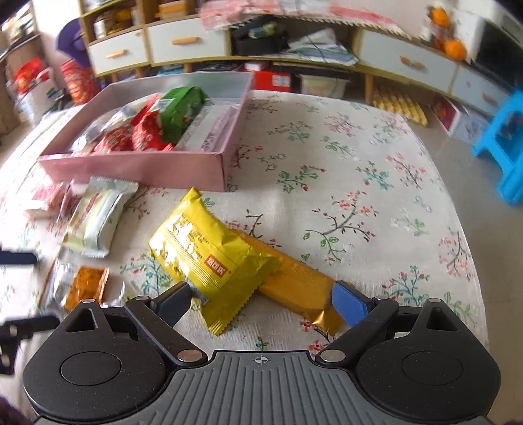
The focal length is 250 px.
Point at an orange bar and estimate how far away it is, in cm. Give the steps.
Location: (294, 281)
Edges: (273, 300), (297, 260)
Span in pixels = sqrt((297 - 273)^2 + (300 - 260)^2) = 47 px
Actual span: about 3.2 cm
Depth = focal length * actual span / span in pixels = 250 * 3.2 / 47 = 17.0 cm
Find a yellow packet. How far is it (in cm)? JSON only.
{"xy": [203, 252], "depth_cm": 14.8}
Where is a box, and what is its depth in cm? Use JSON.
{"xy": [185, 168], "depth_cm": 19.8}
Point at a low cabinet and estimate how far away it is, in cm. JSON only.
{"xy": [183, 46], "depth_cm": 80.4}
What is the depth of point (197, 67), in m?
0.93
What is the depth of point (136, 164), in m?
0.20
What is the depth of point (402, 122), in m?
0.31
